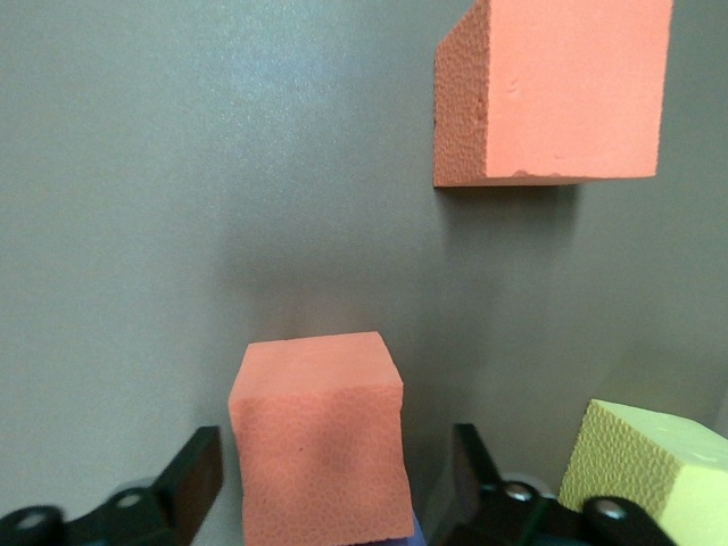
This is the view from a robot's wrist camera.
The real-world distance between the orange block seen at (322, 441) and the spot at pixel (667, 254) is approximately 0.191 m.
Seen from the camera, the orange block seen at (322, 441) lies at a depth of 0.142 m.
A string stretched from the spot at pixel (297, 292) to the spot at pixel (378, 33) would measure 0.117 m.
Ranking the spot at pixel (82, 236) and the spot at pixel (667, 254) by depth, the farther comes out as the spot at pixel (667, 254).
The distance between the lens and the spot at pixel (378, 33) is 0.186 m.
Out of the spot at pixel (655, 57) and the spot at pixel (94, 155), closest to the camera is the spot at pixel (655, 57).
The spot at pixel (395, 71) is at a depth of 0.189 m.
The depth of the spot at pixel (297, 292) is 0.199 m.
